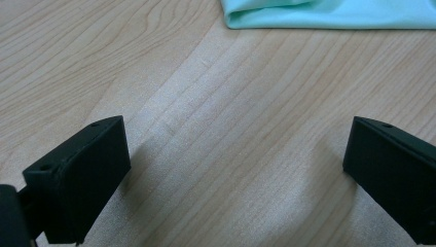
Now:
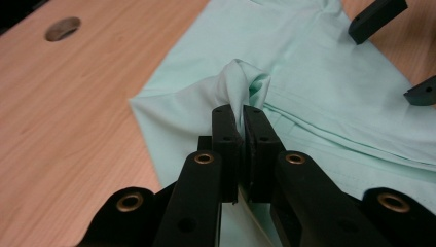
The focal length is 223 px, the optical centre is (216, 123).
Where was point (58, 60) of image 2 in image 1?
out of view
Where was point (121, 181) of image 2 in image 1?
out of view
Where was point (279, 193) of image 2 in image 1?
on the gripper
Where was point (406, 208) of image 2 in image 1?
on the gripper
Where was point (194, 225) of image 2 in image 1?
on the gripper
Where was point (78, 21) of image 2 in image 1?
out of view
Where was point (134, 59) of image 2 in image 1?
out of view
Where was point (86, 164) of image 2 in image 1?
out of view
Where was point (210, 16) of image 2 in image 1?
out of view
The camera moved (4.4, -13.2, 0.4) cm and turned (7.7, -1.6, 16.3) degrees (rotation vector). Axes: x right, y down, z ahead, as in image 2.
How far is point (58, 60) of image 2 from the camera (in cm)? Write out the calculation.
Match in image 1: out of view, so can't triangulate
Depth ≈ 25.4 cm
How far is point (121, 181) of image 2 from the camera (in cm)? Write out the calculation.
Match in image 1: out of view, so can't triangulate
Depth ≈ 16.3 cm
